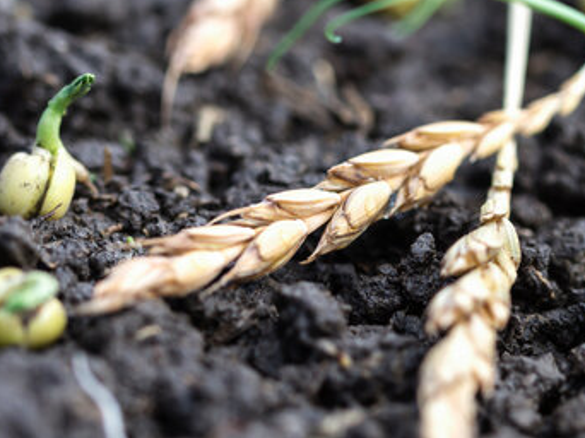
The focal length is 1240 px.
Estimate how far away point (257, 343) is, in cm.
13.7
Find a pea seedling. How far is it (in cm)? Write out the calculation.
Location: (43, 165)
Edge pixels: (21, 216), (84, 74)
Size in pixels = √((84 − 21)² + (216 − 74)²) = 155 px
Physical size ≈ 1.8 cm
Distance = focal length × physical size / size in pixels = 1240 × 1.8 / 155 = 14.4 cm
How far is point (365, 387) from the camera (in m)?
0.129
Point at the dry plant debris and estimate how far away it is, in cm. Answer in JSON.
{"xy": [329, 206], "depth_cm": 14.4}
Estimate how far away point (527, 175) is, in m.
0.177
